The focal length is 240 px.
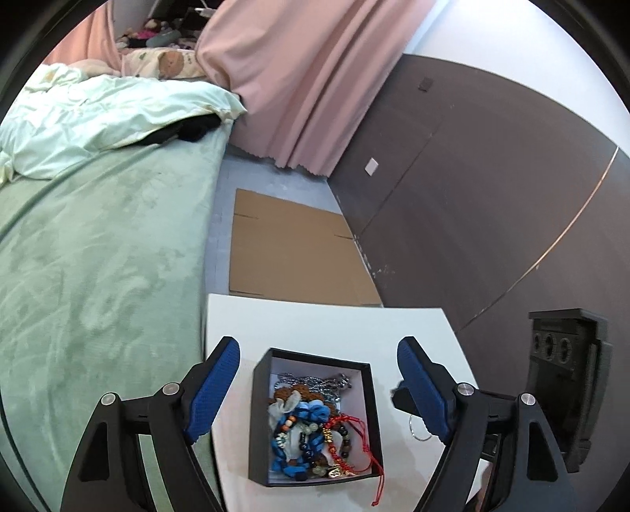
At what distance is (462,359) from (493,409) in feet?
1.36

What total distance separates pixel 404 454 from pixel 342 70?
5.439 ft

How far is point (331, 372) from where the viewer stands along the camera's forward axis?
23.3 centimetres

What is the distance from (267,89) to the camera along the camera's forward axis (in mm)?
1091

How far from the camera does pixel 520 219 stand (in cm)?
57.1

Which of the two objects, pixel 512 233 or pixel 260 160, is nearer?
pixel 512 233

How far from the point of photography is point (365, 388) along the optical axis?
0.22 metres

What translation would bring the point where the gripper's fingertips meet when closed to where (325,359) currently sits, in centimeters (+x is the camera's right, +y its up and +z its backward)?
(0.8, -4.4, -8.3)

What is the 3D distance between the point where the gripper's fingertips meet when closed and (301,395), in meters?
0.11

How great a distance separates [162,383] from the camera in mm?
179

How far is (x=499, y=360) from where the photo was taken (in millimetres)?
581

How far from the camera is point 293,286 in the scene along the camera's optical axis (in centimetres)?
96.3

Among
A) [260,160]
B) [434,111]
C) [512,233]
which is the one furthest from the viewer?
[260,160]

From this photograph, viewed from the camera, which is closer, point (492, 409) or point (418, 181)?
point (492, 409)

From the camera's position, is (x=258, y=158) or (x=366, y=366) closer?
(x=366, y=366)

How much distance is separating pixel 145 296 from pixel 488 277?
0.90m

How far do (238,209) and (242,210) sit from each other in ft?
0.07

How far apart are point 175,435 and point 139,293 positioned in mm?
234

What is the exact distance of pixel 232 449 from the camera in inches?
6.58

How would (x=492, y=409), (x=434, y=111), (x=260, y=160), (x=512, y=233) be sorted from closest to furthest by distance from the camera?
(x=492, y=409) → (x=512, y=233) → (x=434, y=111) → (x=260, y=160)

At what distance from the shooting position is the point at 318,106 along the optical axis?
1.25 metres

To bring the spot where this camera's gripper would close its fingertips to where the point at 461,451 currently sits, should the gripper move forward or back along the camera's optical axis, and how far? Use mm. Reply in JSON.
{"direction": "back", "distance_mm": 86}

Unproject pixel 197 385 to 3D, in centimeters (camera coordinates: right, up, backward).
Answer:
(-4.4, -4.1, -7.4)

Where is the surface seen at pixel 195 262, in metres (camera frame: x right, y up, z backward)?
(-0.162, 0.015, -0.295)

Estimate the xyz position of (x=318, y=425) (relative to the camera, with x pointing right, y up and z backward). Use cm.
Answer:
(0.2, -13.9, -19.1)

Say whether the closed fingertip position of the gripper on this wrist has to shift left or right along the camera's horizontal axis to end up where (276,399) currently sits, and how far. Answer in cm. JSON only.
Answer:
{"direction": "left", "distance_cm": 3.6}

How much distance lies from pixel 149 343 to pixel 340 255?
3.582ft
